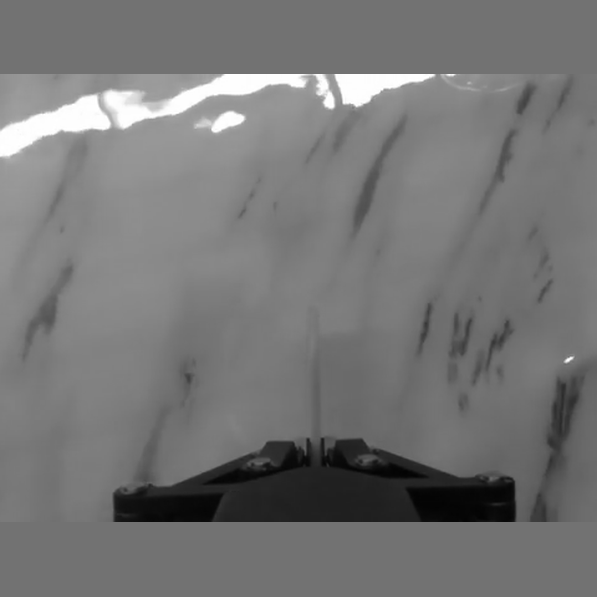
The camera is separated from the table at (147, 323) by 0.30 m.
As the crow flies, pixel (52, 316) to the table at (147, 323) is 0.05 m.
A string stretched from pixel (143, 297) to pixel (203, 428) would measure 0.07 m.
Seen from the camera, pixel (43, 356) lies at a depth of 0.30 m.
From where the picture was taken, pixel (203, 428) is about 0.29 m away.
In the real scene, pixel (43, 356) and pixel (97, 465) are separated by 0.06 m, point to point.
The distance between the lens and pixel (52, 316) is 0.30 m.
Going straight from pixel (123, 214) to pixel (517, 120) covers 0.22 m.
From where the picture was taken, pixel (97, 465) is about 0.29 m away.
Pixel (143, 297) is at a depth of 0.30 m.
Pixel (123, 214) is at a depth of 0.31 m.
